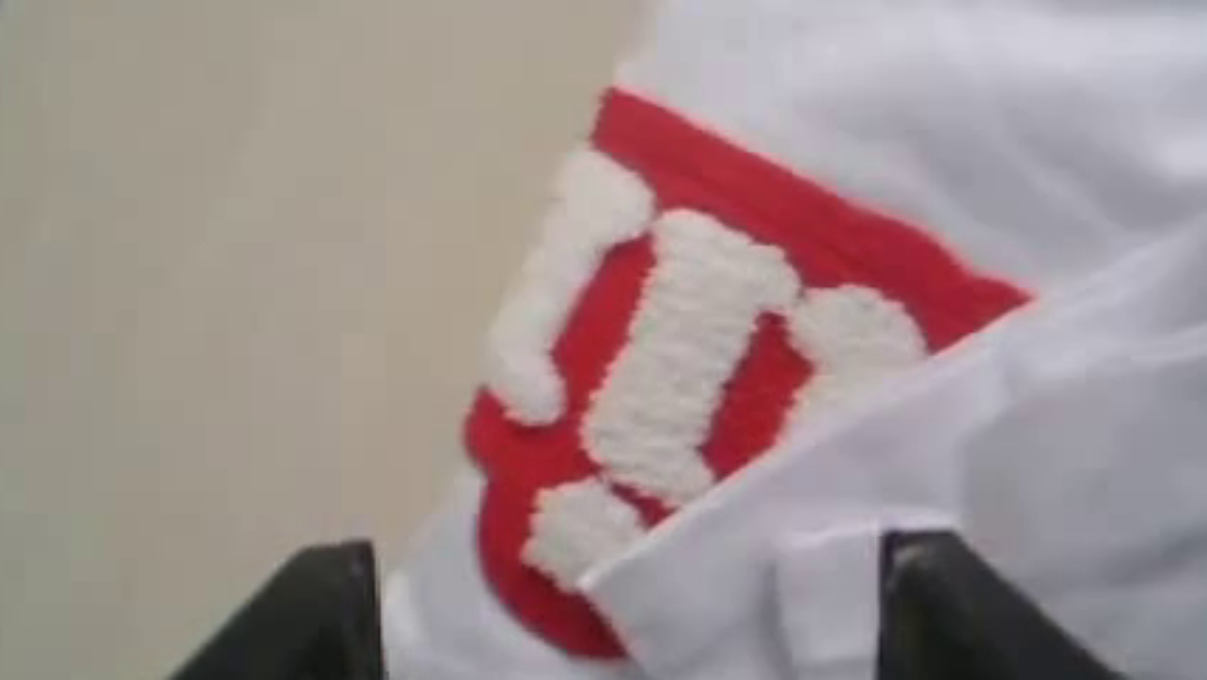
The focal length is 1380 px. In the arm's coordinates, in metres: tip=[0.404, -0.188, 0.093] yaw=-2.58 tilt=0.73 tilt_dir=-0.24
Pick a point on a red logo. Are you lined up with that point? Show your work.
Red logo: at (703, 303)
Going straight down, the gripper lands at: (1016, 565)
Error right in the image ≈ -0.038 m
Error up in the image ≈ 0.041 m
Image right, in the arm's axes = (cos(yaw), sin(yaw)) = (cos(-2.58), sin(-2.58)) = (-0.846, -0.533)
Image up, in the arm's axes = (-sin(yaw), cos(yaw)) = (0.533, -0.846)
Move = error right * image right + error up * image up = -0.038 * (-0.846, -0.533) + 0.041 * (0.533, -0.846) = (0.054, -0.014) m
Target = tip + move = (0.404, -0.188) + (0.054, -0.014) = (0.458, -0.202) m
Distance to move = sqrt(0.054^2 + (-0.014)^2) = 0.056 m
Lined up (within 0.02 m)? 0.056 >= 0.02, so no
